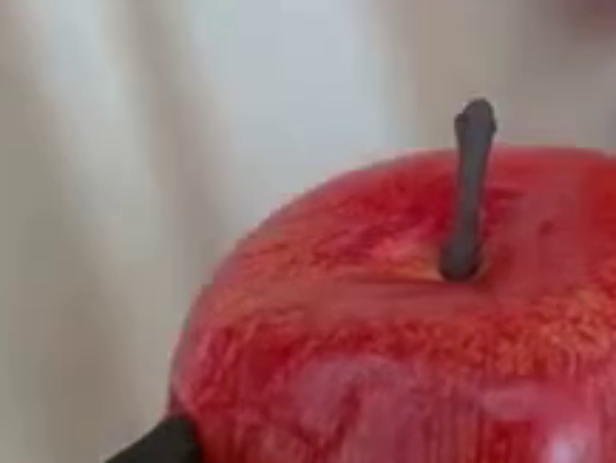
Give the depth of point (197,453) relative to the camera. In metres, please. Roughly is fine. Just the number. 0.09
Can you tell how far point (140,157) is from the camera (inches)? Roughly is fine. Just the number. 7
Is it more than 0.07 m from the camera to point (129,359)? Yep
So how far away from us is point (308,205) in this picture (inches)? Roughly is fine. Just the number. 4
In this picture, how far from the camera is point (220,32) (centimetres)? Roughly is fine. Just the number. 17
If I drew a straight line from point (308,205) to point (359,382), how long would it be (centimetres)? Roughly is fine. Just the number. 3
